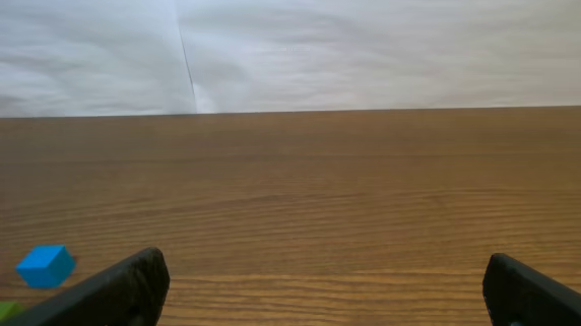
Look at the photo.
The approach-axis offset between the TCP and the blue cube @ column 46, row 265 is 0.138 m.
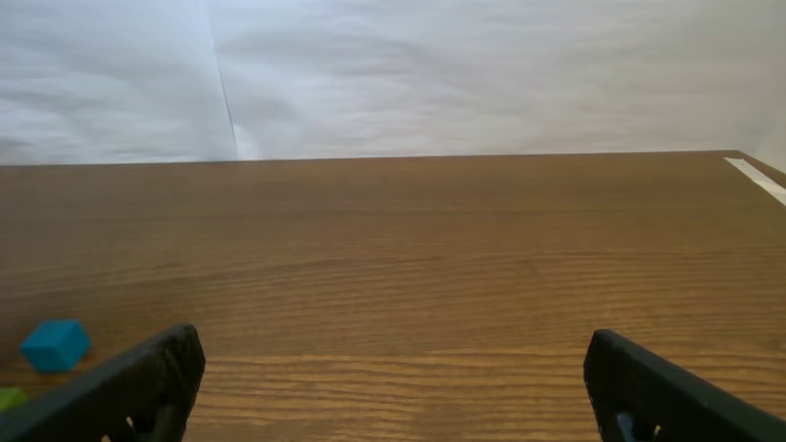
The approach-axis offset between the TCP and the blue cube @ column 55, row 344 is 0.138 m.
